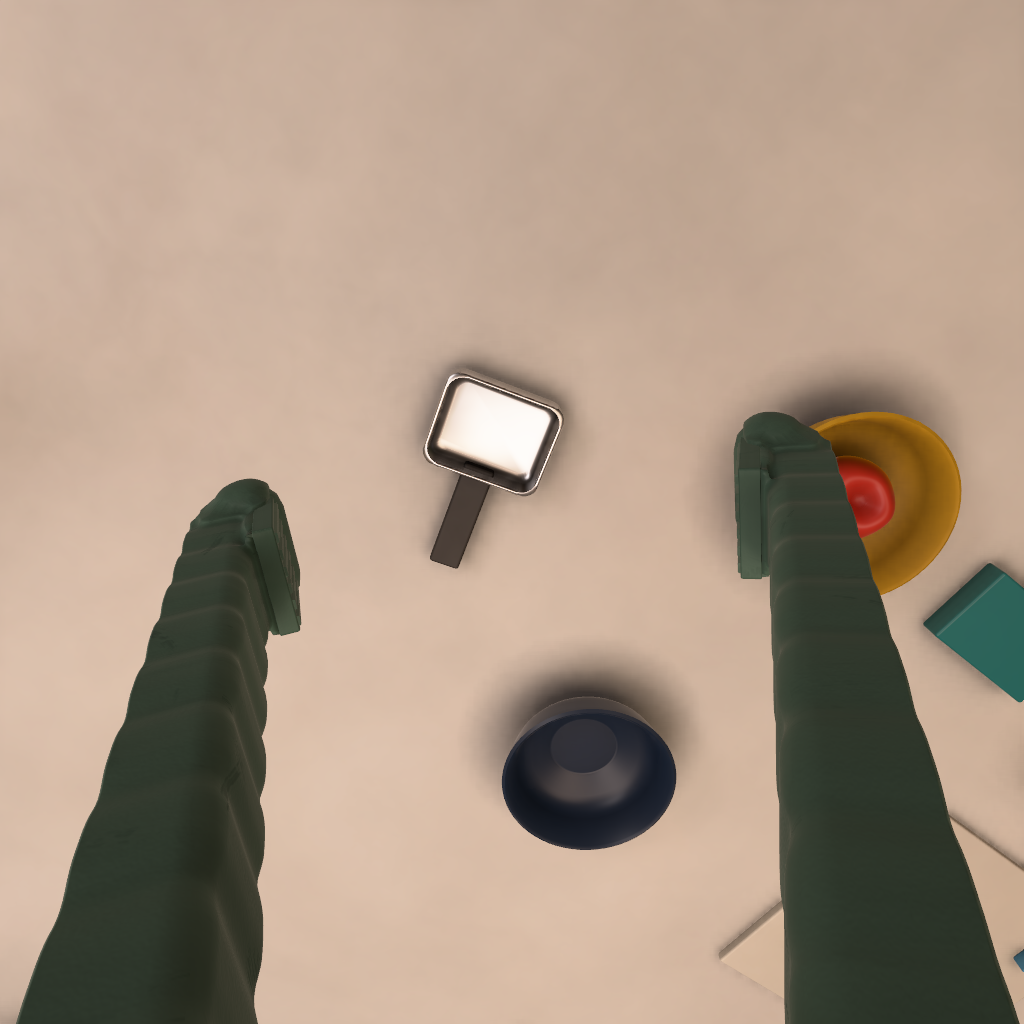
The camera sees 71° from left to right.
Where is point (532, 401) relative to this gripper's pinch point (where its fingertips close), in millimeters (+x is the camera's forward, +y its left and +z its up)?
(192, -13, 63)

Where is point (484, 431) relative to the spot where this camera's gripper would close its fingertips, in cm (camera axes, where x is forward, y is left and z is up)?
(21.8, 1.7, 4.8)

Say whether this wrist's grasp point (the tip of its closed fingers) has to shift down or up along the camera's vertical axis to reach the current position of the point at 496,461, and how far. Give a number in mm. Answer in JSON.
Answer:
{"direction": "up", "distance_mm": 30}

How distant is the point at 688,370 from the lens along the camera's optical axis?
1.448 feet

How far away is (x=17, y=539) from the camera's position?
18.89 inches

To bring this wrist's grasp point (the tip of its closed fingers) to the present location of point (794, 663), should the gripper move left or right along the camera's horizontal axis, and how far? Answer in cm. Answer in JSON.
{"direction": "right", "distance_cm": 4.3}

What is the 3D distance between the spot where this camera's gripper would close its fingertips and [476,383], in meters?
0.221

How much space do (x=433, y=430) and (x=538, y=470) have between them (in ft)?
0.228

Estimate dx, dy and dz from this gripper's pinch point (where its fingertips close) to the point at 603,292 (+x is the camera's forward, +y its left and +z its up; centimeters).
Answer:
(19.2, -5.5, 12.8)

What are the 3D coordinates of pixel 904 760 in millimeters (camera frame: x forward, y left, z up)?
(86, -47, -30)

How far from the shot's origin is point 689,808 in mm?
559

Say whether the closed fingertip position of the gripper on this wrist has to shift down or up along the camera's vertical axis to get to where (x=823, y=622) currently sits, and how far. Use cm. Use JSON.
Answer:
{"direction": "down", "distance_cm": 2.1}

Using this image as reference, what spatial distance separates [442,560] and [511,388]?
122 millimetres

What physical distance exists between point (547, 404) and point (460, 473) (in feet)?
0.223

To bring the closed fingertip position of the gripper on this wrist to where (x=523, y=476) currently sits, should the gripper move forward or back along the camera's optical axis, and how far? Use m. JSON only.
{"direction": "forward", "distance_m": 0.227}

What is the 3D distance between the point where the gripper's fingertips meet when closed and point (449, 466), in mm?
212

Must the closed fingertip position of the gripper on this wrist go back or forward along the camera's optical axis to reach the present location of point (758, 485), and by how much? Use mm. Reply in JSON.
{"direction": "back", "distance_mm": 46}

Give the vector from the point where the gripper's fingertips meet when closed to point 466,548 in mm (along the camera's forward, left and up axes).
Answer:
(249, 30, -27)

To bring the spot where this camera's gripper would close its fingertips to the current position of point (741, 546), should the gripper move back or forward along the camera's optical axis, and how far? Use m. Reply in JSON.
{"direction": "back", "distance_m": 0.038}

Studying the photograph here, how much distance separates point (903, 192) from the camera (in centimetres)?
40.7
